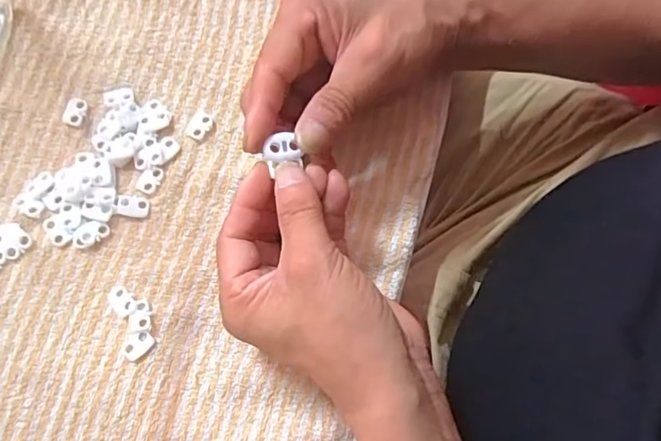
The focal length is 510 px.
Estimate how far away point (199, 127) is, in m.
0.323
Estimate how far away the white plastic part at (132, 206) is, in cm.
31.2
